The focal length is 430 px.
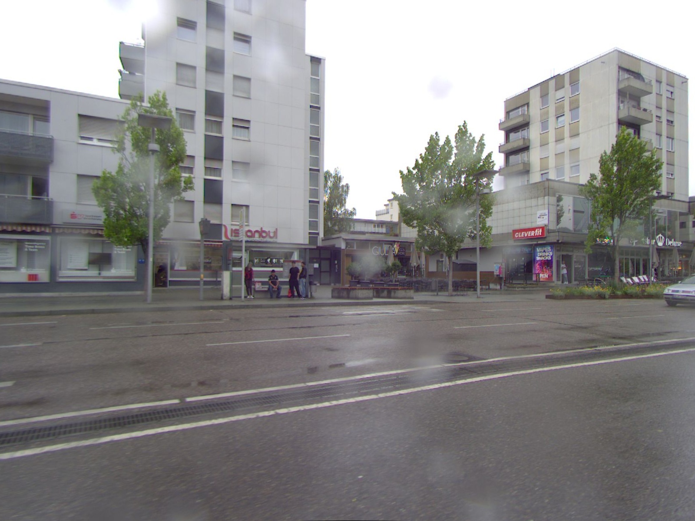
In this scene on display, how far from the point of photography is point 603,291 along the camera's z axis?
2170 centimetres

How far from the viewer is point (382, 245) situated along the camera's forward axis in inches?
1445

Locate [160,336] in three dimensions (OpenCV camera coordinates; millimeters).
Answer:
(-3647, 1418, 8375)

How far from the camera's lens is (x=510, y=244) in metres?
36.6

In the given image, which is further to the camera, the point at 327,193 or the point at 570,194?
the point at 327,193

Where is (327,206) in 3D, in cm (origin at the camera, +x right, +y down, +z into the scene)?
(-356, -931, 7767)

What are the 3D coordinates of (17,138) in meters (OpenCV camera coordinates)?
(-14.48, -5.13, 19.00)

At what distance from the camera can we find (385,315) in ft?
40.0

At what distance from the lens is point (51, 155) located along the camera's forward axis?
19.8 meters

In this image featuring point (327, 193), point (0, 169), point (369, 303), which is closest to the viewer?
point (369, 303)

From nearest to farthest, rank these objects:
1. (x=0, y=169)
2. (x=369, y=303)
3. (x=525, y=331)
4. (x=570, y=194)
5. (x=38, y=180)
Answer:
(x=525, y=331)
(x=369, y=303)
(x=0, y=169)
(x=38, y=180)
(x=570, y=194)

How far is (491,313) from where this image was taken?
13031 mm

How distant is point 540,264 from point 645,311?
21.1m

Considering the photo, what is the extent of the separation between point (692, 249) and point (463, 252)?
24.0m

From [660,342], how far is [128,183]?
54.8ft

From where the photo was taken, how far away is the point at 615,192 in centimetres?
2929

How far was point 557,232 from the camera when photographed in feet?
104

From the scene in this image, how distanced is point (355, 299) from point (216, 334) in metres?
8.32

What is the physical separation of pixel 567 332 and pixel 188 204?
2384 centimetres

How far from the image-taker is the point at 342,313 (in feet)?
42.0

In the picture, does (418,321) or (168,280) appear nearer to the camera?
(418,321)

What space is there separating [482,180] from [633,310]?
37.4ft

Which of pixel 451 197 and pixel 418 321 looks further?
pixel 451 197
